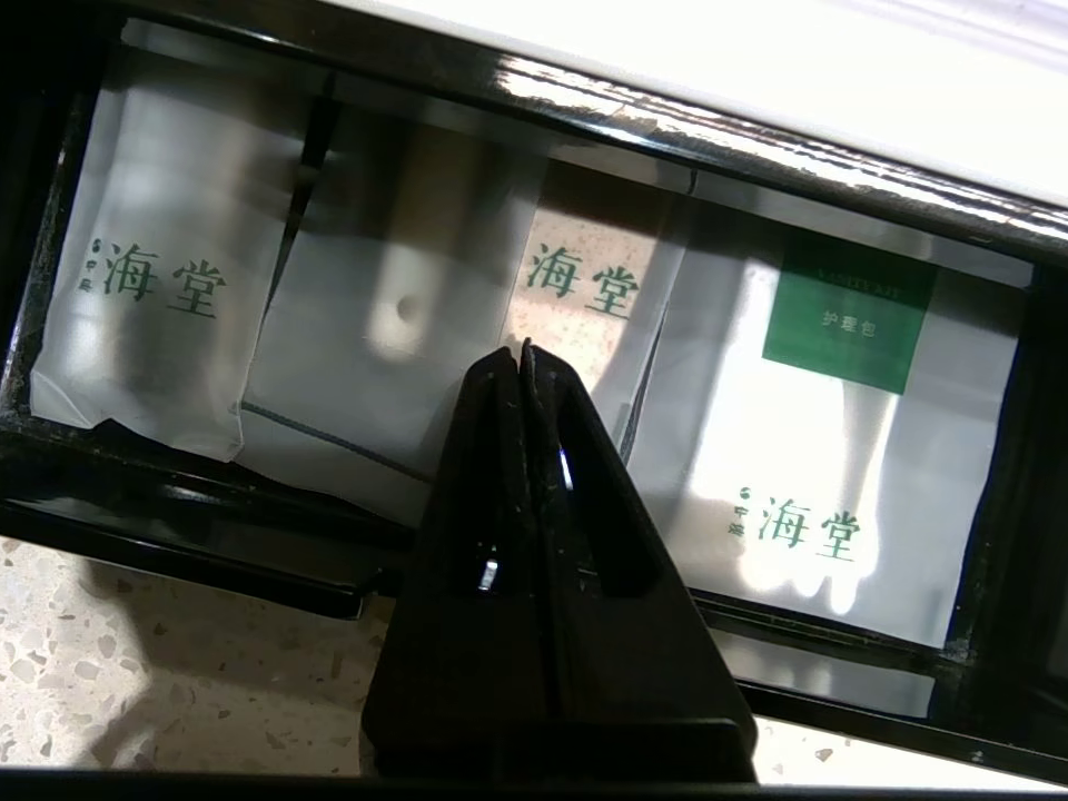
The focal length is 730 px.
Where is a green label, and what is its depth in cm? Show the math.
Position in the image: (856, 290)
Edge pixels: (776, 292), (919, 330)
Apparent span = √((919 - 776)² + (330 - 292)²) = 148 px
Real span ≈ 2.7 cm
Depth = focal length · real span / apparent span = 730 · 2.7 / 148 = 13.3 cm
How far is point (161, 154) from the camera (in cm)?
12.0
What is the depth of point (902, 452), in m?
0.132
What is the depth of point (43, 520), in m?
0.093
